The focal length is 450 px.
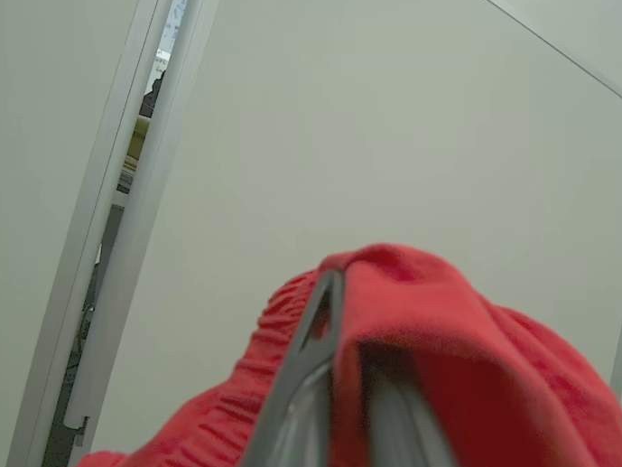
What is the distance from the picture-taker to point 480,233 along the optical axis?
0.761 meters

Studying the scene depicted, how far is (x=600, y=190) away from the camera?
92.1 cm

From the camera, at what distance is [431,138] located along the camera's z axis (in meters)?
0.700

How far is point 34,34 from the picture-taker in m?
0.473

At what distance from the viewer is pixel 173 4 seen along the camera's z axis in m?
0.528

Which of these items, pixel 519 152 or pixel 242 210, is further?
pixel 519 152

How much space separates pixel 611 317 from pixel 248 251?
907mm

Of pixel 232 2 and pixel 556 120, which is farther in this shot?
pixel 556 120

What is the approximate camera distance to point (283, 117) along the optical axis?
0.590 m

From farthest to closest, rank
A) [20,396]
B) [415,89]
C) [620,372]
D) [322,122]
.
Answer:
[620,372] → [415,89] → [322,122] → [20,396]

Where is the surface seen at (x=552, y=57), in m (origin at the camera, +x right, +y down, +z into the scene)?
(0.461, -0.338, 0.821)

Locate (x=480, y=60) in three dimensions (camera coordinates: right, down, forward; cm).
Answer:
(28.5, -29.2, 73.8)

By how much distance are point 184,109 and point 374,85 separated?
271mm

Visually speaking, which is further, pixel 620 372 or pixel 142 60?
pixel 620 372

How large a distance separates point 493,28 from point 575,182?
36.5 centimetres

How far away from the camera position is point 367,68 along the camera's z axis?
641 millimetres

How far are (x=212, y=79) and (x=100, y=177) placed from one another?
6.73 inches

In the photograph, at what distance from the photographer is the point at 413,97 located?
67.9 centimetres

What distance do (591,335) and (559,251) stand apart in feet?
0.818

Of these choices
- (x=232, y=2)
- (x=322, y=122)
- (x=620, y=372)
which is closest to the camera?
(x=232, y=2)

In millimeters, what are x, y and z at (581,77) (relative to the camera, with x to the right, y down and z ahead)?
(550, -320, 867)

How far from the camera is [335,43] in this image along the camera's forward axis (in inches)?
24.31

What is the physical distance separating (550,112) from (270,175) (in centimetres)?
58.8
